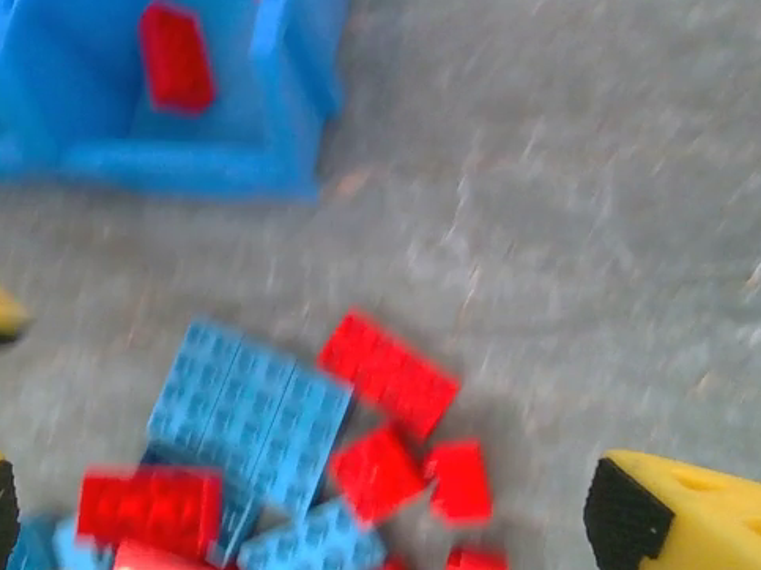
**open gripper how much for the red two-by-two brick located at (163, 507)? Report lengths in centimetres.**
3.4 cm

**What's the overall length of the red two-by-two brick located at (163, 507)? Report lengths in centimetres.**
6.8 cm

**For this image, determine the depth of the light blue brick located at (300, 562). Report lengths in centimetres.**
28.0 cm

